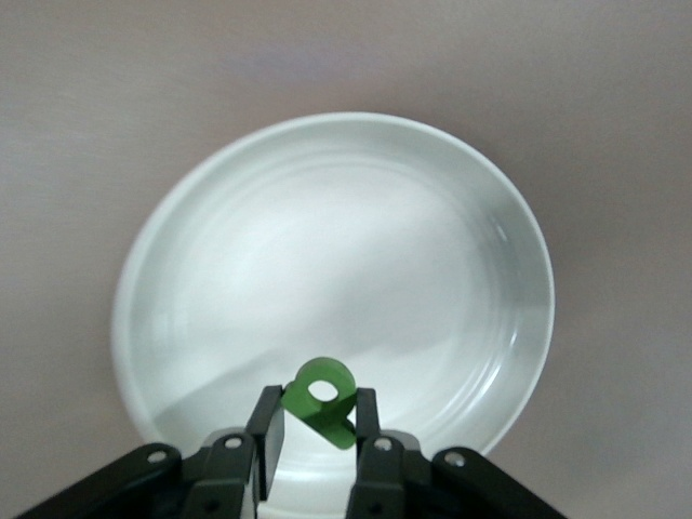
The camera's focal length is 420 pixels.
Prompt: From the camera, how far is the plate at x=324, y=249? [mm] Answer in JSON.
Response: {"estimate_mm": 196}

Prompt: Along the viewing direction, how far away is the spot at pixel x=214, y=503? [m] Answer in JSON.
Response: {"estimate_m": 0.088}

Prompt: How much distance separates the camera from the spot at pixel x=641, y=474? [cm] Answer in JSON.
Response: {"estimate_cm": 27.1}

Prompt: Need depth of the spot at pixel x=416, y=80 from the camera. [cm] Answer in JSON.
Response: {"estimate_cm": 18.8}

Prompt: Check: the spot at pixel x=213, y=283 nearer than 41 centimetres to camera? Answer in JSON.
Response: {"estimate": true}

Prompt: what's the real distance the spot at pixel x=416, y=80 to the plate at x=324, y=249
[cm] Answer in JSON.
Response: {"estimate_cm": 8.7}

